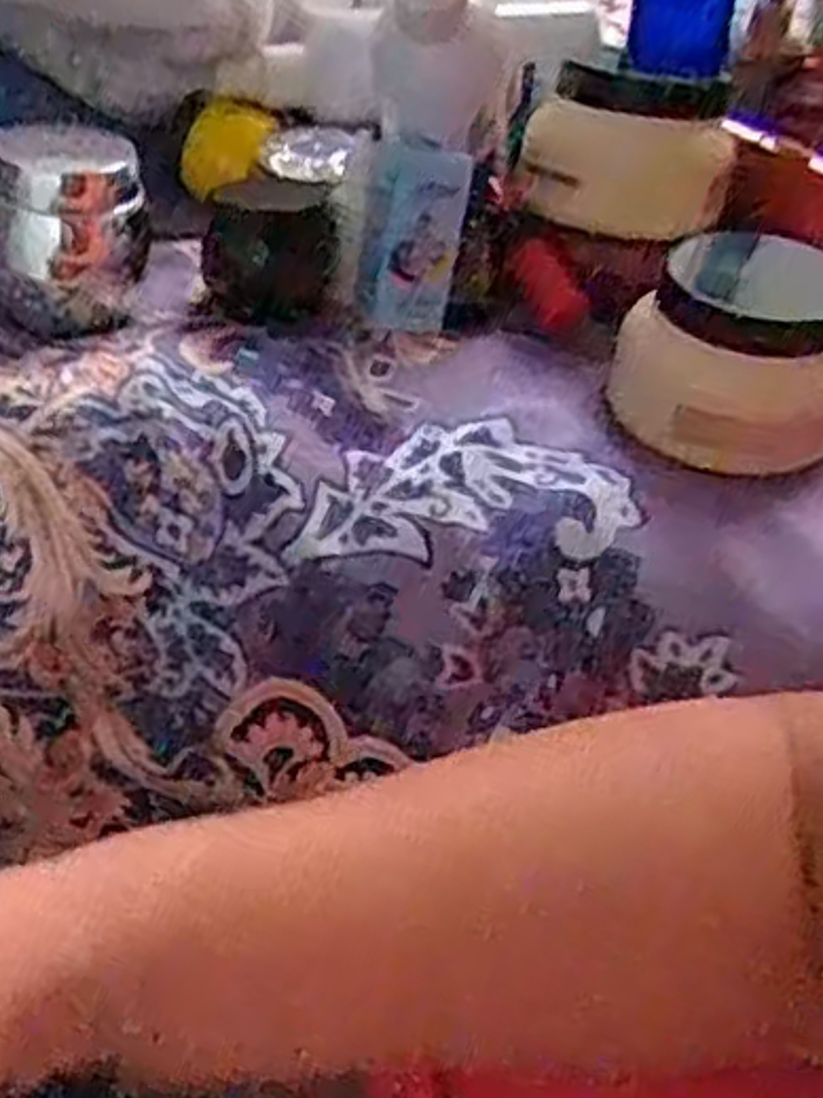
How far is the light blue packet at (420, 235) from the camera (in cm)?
51.2
